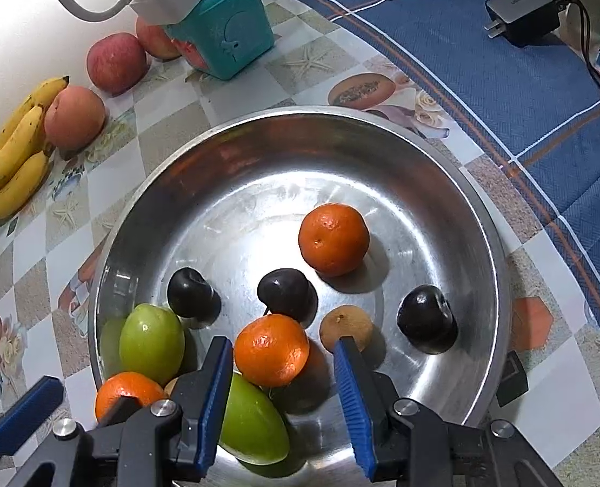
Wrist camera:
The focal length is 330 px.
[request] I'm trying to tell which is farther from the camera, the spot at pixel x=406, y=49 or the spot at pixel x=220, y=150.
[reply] the spot at pixel x=406, y=49
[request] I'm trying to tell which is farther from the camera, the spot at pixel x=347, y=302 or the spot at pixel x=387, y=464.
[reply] the spot at pixel x=347, y=302
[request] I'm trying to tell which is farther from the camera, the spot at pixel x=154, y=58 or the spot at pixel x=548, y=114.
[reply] the spot at pixel x=154, y=58
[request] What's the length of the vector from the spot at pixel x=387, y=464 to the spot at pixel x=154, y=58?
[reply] approx. 44.3 cm
